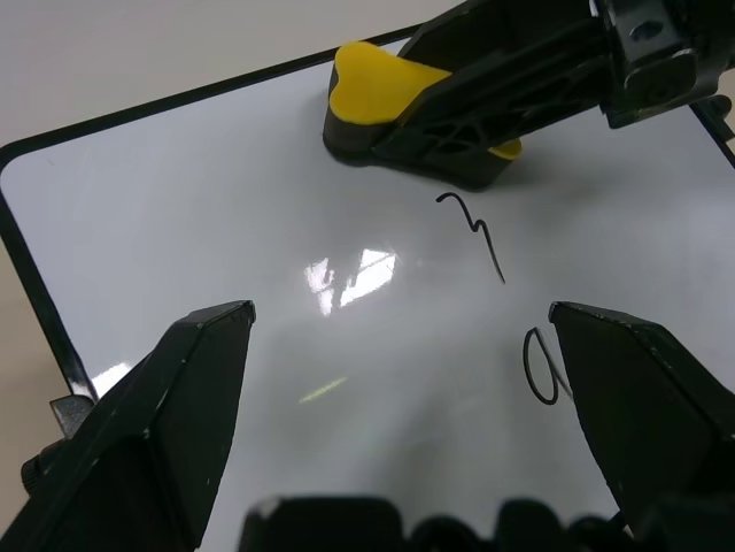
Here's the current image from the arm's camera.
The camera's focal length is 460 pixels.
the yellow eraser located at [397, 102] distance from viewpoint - 6.0 inches
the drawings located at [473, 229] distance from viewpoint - 6.8 inches
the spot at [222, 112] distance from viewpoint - 6.8 inches
